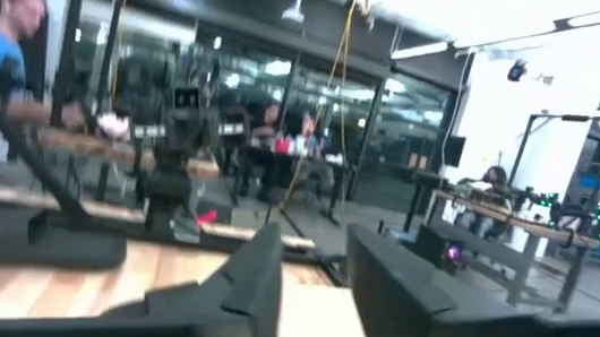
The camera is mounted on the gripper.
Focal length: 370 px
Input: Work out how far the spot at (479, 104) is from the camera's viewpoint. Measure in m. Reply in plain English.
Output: The spot at (479, 104) is at a depth of 5.01 m.
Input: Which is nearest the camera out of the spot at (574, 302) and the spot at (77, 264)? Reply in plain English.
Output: Between the spot at (574, 302) and the spot at (77, 264), the one more in the foreground is the spot at (77, 264).
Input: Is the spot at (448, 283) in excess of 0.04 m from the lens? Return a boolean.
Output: true
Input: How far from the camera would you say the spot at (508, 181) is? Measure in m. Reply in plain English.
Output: Measured from the camera, the spot at (508, 181) is 4.07 m away.
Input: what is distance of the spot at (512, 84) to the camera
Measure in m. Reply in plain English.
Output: The spot at (512, 84) is at a depth of 4.81 m.
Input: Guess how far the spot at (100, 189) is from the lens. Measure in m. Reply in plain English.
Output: The spot at (100, 189) is at a depth of 2.62 m.
